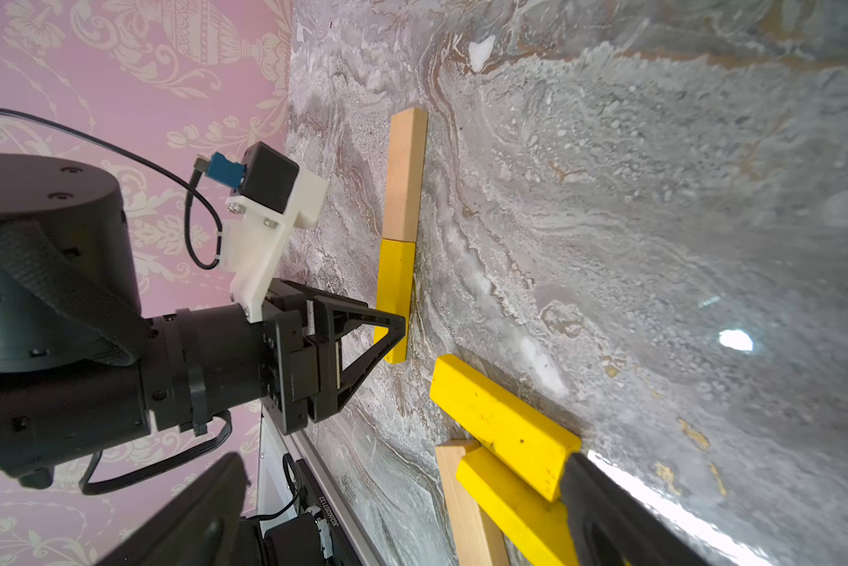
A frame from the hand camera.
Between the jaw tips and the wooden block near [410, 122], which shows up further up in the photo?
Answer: The wooden block near [410, 122].
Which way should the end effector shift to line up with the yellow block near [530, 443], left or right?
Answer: Right.
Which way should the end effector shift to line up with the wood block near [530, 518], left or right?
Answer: Right.
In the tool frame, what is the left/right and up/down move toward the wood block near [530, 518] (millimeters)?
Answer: 61mm right, then 72mm down.
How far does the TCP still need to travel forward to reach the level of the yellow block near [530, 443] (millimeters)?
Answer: 52mm.
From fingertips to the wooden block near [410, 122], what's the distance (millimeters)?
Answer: 214mm.
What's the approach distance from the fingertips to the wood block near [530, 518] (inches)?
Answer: 1.2in.
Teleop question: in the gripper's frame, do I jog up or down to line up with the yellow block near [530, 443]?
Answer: Down.
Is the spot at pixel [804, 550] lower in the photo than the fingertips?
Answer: Yes.
